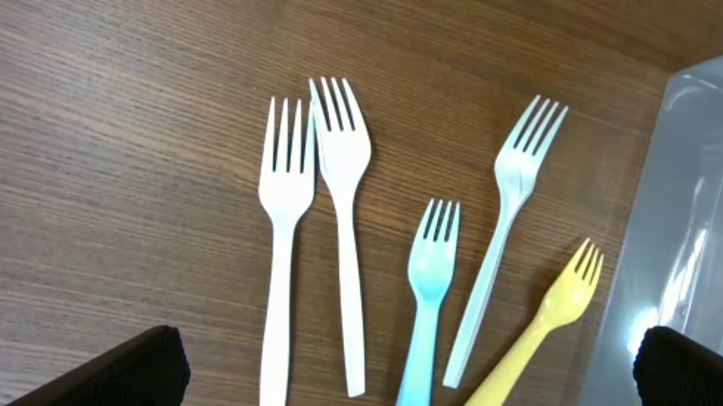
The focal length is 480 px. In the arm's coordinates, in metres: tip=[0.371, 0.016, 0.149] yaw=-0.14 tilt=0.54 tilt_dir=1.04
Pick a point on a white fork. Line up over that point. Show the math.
White fork: pixel (288, 176)
Where the gripper would land: (344, 256)
Error right in the picture: about -0.029 m
Error up in the picture: about 0.040 m
Picture right, in the arm's axes = (cos(yaw), sin(yaw)) = (cos(-0.14), sin(-0.14)) = (0.990, -0.140)
Picture up, in the arm's axes = (-sin(yaw), cos(yaw)) = (0.140, 0.990)
Move = error right * picture right + error up * picture up = -0.029 * (0.990, -0.140) + 0.040 * (0.140, 0.990) = (-0.023, 0.044) m
Goal = tip + move = (0.371, 0.016) + (-0.023, 0.044) = (0.348, 0.060) m
Length of the move = sqrt((-0.023)^2 + 0.044^2) = 0.050 m
Lined up already (within 0.02 m)? 0.050 >= 0.02, so no
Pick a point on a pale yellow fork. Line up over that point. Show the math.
Pale yellow fork: pixel (567, 298)
Where the gripper would land: (344, 256)
Error right in the picture: about 0.126 m
Error up in the picture: about -0.027 m
Picture right, in the arm's axes = (cos(yaw), sin(yaw)) = (cos(-0.14), sin(-0.14)) = (0.990, -0.140)
Picture up, in the arm's axes = (-sin(yaw), cos(yaw)) = (0.140, 0.990)
Move = error right * picture right + error up * picture up = 0.126 * (0.990, -0.140) + (-0.027) * (0.140, 0.990) = (0.121, -0.044) m
Goal = tip + move = (0.371, 0.016) + (0.121, -0.044) = (0.492, -0.028) m
Length of the move = sqrt(0.121^2 + (-0.044)^2) = 0.129 m
Lined up already (within 0.02 m)? 0.129 >= 0.02, so no
